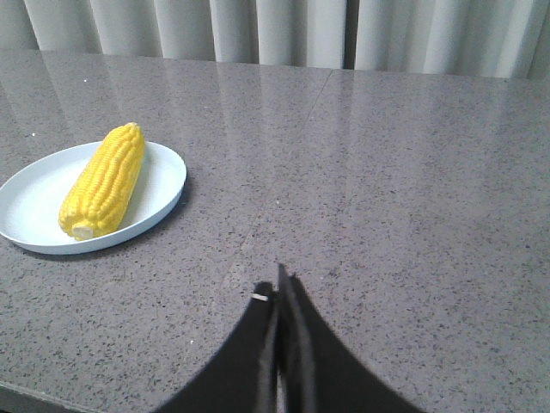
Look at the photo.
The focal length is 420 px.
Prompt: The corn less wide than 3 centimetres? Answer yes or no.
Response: no

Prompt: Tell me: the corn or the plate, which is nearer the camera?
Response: corn

